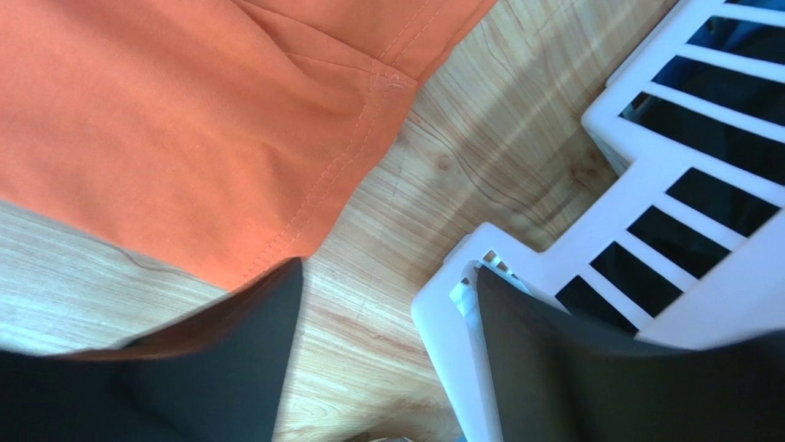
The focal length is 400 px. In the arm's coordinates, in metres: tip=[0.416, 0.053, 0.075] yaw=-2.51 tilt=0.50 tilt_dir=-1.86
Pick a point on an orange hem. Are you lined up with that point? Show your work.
Orange hem: at (185, 119)
Where the gripper would land: (342, 199)
Offset right in the picture: about -0.057 m
Offset up in the picture: about 0.048 m
Picture right, in the arm's axes = (cos(yaw), sin(yaw)) = (cos(-2.51), sin(-2.51)) = (-0.807, -0.590)
Picture up, in the arm's axes = (-sin(yaw), cos(yaw)) = (0.590, -0.807)
Move = offset right * picture right + offset up * picture up = -0.057 * (-0.807, -0.590) + 0.048 * (0.590, -0.807) = (0.074, -0.005) m
Goal = tip + move = (0.416, 0.053) + (0.074, -0.005) = (0.490, 0.048) m
Distance to move = sqrt(0.074^2 + (-0.005)^2) = 0.074 m
Lined up (within 0.02 m)? 0.074 >= 0.02, so no
